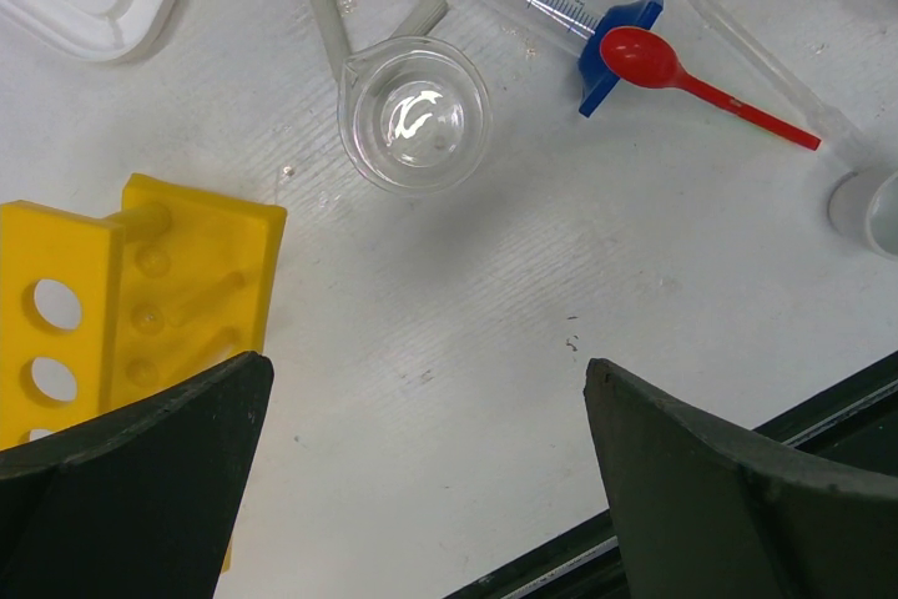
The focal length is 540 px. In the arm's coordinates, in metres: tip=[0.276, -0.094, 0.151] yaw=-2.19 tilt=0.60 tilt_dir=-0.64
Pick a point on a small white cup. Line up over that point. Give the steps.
Small white cup: pixel (896, 206)
Where the gripper would land: (432, 262)
Error right in the picture ≈ 0.231 m
Error up in the picture ≈ 0.032 m
Picture right, in the arm's axes = (cos(yaw), sin(yaw)) = (cos(-2.19), sin(-2.19)) = (-0.580, -0.814)
Picture up, in the arm's axes = (-sin(yaw), cos(yaw)) = (0.814, -0.580)
Move = error right · picture right + error up · picture up = 0.231 · (-0.580, -0.814) + 0.032 · (0.814, -0.580) = (-0.108, -0.207) m
New position = tip + move = (0.276, -0.094) + (-0.108, -0.207) = (0.168, -0.301) m
Distance to move = √((-0.108)² + (-0.207)²) = 0.233 m
Lined up before the move (within 0.02 m)? 0.233 ≥ 0.02, so no
